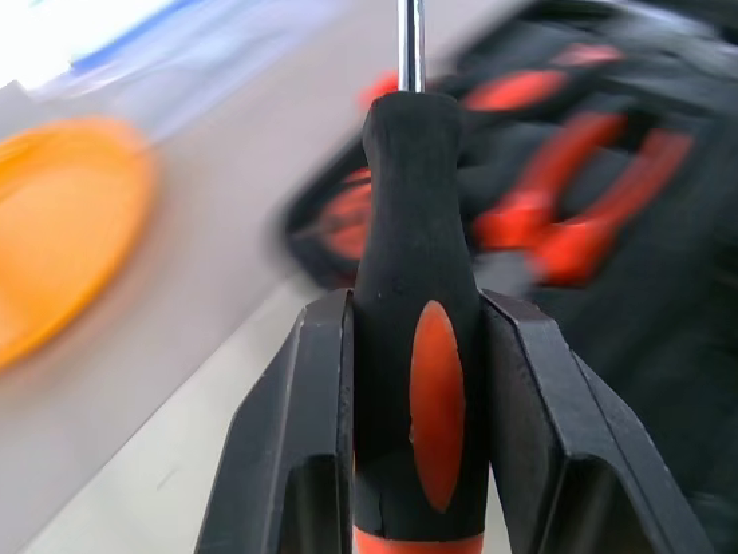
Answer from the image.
camera distance: the screwdriver near [413, 345] less than pixel [695, 165]? Answer yes or no. Answer: Yes
Which would the camera see as farther away: pixel [197, 123] or pixel [32, 533]? Answer: pixel [197, 123]
Of pixel [498, 311] and pixel [622, 50], which is a longer way from the camera? Answer: pixel [622, 50]
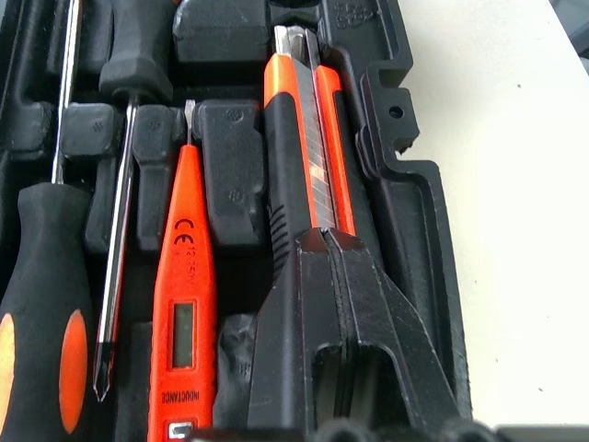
camera distance: pixel [173, 218] less than pixel [337, 56]? Answer yes or no. Answer: Yes
